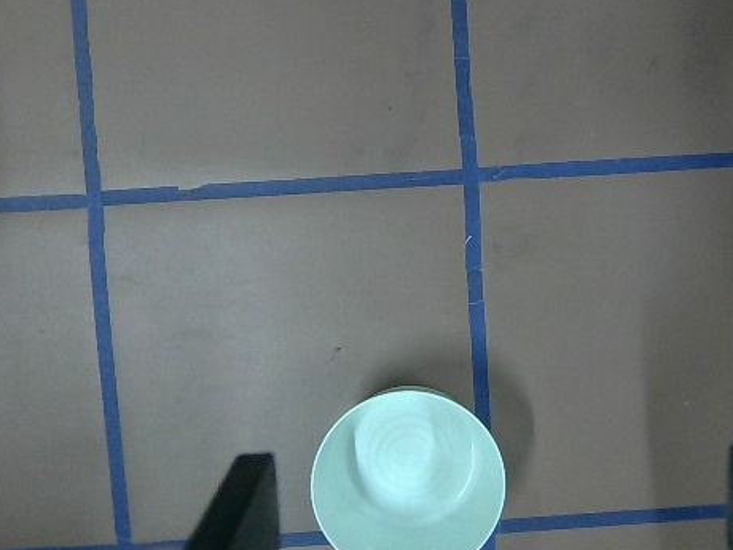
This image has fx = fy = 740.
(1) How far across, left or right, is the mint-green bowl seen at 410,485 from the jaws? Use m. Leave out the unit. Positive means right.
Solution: -0.037
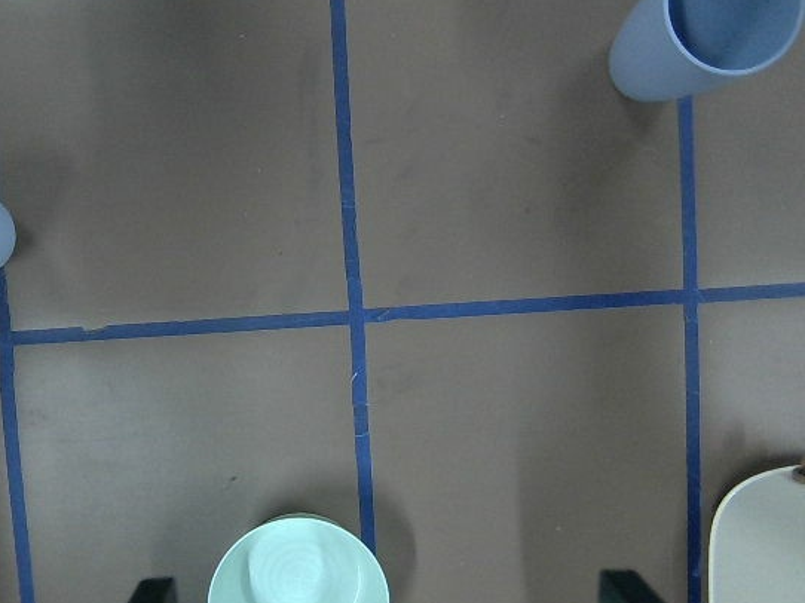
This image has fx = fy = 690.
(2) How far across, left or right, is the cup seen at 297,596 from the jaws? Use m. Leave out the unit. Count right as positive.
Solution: -0.040
